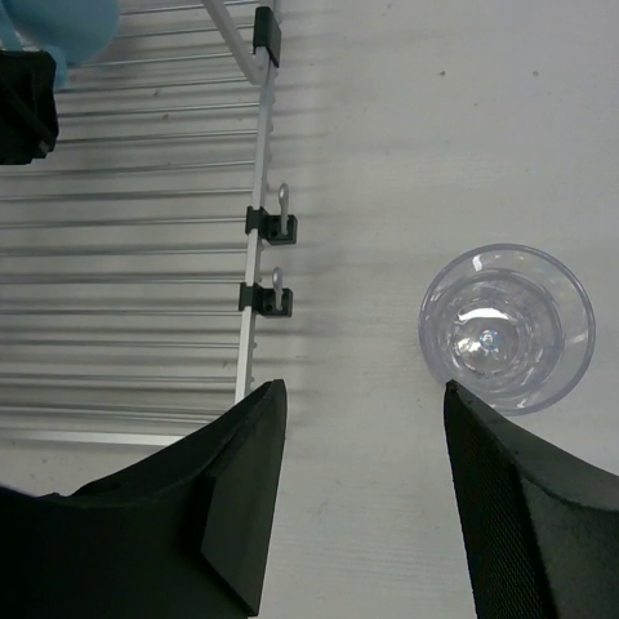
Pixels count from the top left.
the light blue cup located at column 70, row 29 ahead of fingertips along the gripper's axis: 33 cm
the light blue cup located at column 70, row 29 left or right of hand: left
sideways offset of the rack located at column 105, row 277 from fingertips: left by 22 cm
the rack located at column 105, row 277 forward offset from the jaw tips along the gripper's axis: 22 cm
